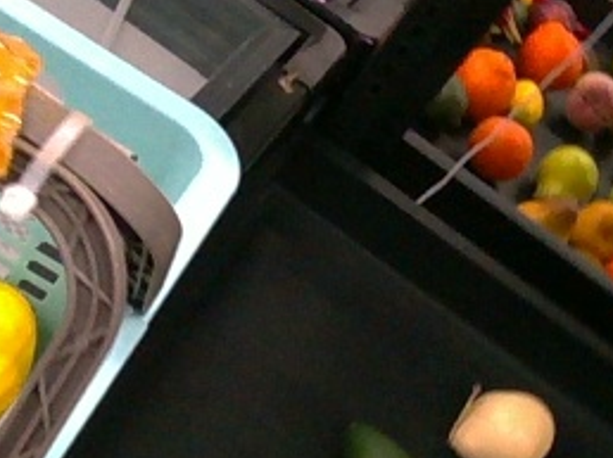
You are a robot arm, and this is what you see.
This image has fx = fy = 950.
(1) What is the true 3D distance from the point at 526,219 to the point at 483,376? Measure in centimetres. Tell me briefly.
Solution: That's roughly 19 cm.
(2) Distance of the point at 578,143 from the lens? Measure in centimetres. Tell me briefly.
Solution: I'd say 134 cm.
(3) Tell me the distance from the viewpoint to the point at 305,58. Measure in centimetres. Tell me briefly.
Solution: Close to 87 cm.
